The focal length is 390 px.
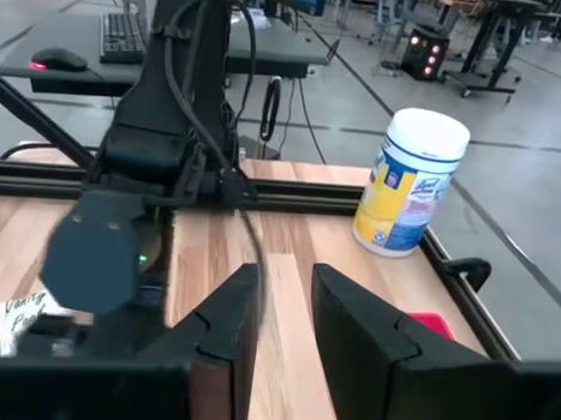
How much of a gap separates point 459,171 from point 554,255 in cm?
86.3

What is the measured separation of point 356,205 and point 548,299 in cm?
173.6

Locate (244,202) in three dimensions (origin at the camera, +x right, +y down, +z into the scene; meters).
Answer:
(-0.062, -0.013, 0.656)

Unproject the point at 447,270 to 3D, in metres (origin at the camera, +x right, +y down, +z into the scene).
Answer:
(0.251, 0.092, 0.610)

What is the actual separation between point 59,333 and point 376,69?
4.938 metres

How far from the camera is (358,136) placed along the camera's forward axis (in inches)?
122.23

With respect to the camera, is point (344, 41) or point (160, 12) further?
point (344, 41)

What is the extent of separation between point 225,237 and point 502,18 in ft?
15.799

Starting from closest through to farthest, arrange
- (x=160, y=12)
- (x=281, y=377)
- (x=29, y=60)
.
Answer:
(x=160, y=12)
(x=281, y=377)
(x=29, y=60)

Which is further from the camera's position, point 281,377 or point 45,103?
point 45,103

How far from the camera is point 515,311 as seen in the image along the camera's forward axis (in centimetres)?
183.8

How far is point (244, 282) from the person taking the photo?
0.090m

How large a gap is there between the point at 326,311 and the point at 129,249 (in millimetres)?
173

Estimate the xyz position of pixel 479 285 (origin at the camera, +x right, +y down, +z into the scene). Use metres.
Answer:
(0.306, 0.116, 0.625)

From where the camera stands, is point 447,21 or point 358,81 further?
point 447,21

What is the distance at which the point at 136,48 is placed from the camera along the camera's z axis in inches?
37.88

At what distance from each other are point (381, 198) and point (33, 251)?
0.497 meters

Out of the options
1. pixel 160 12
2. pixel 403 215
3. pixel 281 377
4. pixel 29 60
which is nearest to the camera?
pixel 160 12

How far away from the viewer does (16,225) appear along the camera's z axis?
0.532m

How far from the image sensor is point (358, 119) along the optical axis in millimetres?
3403

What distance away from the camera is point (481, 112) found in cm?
406.8

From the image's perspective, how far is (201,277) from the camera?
20.68 inches

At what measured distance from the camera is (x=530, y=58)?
18.760 ft
